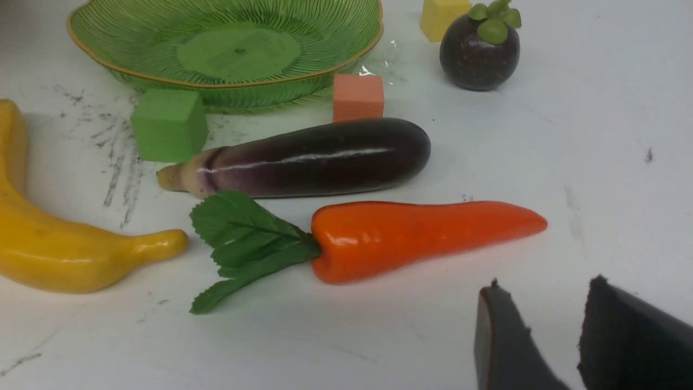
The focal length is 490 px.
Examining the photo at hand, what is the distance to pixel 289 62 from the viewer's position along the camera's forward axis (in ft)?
1.415

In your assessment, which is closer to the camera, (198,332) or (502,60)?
(198,332)

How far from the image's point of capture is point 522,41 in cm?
48.5

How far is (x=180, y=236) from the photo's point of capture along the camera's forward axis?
0.261m

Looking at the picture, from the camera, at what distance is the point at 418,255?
0.849ft

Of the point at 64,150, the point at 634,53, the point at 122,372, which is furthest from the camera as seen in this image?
the point at 634,53

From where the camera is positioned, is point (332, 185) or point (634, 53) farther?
point (634, 53)

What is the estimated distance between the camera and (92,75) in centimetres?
39.9

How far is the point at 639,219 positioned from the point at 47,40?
494 millimetres

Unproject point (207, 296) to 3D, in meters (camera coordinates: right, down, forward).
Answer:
(-0.072, 0.045, 0.238)

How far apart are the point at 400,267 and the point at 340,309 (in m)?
0.039

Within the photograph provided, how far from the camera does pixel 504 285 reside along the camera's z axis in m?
0.270

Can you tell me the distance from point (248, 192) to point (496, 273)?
0.496 feet

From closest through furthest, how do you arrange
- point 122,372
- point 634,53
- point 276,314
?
point 122,372 < point 276,314 < point 634,53

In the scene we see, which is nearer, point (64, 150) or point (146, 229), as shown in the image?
point (146, 229)

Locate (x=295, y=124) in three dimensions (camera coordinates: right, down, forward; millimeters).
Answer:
(-46, -59, 367)

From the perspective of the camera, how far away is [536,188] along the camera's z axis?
1.083 feet

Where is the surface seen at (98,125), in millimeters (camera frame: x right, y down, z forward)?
(-184, -56, 352)

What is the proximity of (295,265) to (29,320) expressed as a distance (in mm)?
130

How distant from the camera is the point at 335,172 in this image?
29.3 centimetres

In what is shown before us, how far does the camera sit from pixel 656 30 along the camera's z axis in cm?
52.2

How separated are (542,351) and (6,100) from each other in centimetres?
36.0

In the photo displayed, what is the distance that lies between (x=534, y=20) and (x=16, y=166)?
1.588ft
